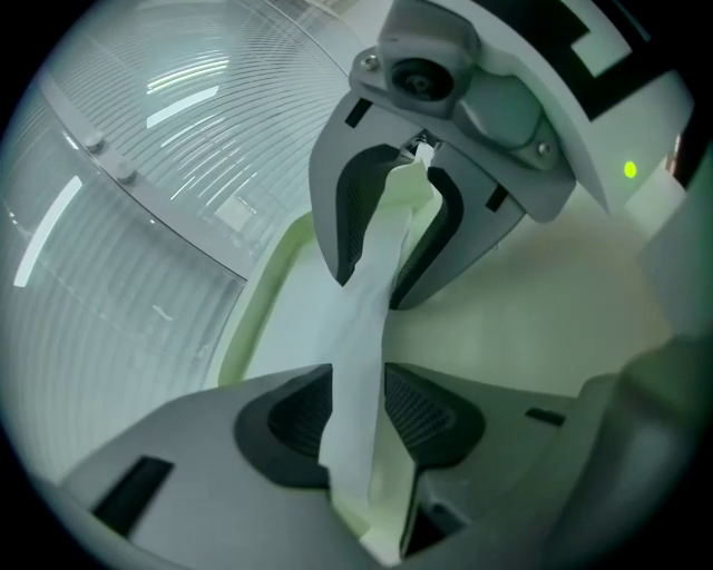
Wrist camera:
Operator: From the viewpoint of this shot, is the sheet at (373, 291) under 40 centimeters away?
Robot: Yes.
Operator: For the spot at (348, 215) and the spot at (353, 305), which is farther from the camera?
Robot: The spot at (353, 305) is more distant.
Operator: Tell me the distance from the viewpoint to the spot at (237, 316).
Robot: The depth is 16.1 centimeters.
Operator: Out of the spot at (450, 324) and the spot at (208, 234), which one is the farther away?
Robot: Farther: the spot at (208, 234)
